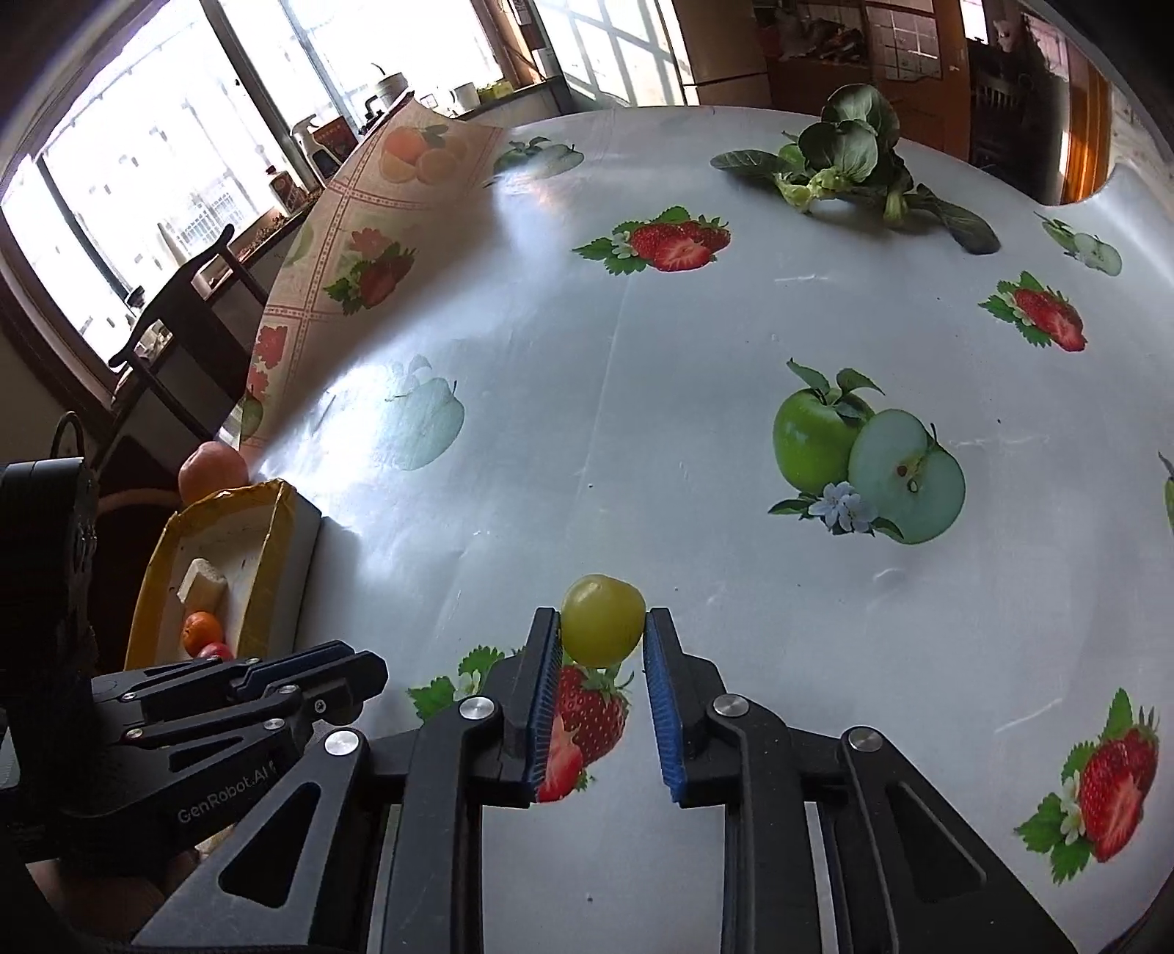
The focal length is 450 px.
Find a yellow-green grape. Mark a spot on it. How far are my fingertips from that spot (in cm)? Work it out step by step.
Where the fingertips would meet: pixel (603, 629), depth ~ 12.9 cm
Yellow-green grape: pixel (601, 610), depth ~ 11.3 cm
Ahead = object depth - fingertip depth = 11.3 - 12.9 = -1.6 cm
Right of the fingertips ~ -0.1 cm
Down from the fingertips ~ -0.9 cm
Total distance = sqrt(ahead**2 + right**2 + down**2) = sqrt((-1.6)**2 + (-0.1)**2 + (-0.9)**2) = 1.8 cm
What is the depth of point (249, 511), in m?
0.241
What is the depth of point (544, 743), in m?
0.078
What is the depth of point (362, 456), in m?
0.260
